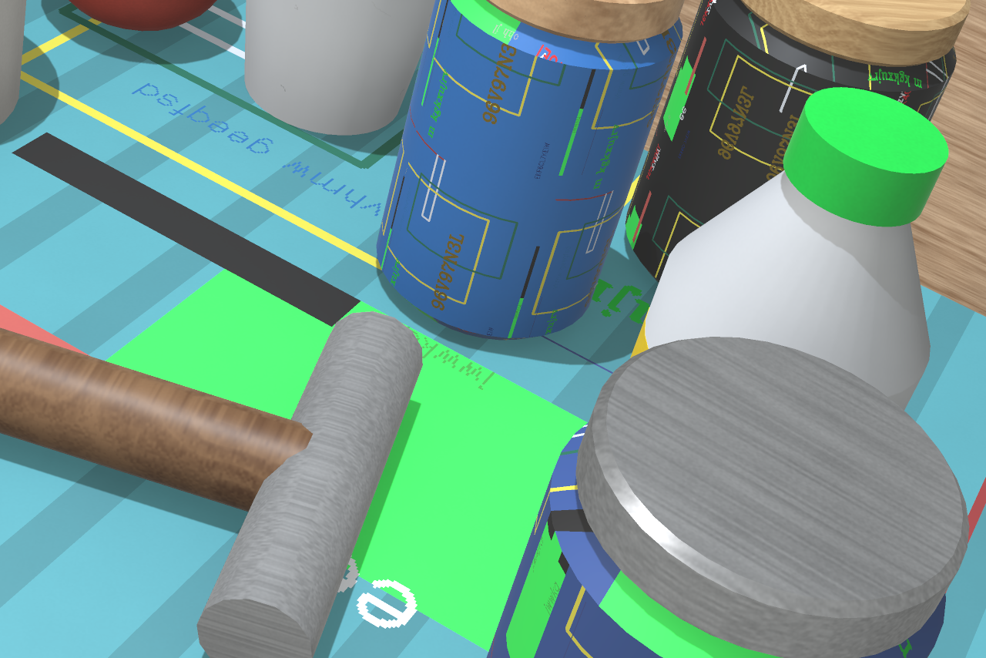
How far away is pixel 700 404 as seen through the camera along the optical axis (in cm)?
31.3

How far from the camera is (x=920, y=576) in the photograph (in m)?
0.292

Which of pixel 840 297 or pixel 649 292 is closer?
pixel 840 297

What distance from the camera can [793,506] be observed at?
0.977ft

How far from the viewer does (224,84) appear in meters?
0.583

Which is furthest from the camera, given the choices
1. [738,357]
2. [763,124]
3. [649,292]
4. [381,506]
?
[649,292]

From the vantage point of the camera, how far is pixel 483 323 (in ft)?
1.639

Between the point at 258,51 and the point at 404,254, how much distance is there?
0.351ft

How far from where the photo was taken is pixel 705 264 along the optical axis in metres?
0.360

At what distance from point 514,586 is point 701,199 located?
0.214m

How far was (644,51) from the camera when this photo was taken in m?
0.455

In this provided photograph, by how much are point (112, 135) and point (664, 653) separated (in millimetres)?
316

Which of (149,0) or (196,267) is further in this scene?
(149,0)

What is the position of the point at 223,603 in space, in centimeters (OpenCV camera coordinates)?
(-5.9, 6.0, 38.1)

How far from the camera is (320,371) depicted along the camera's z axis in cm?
44.9

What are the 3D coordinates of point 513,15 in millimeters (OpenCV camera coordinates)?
(5, -81, 446)

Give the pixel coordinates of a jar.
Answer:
(739,517)

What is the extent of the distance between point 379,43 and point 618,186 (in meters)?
0.110
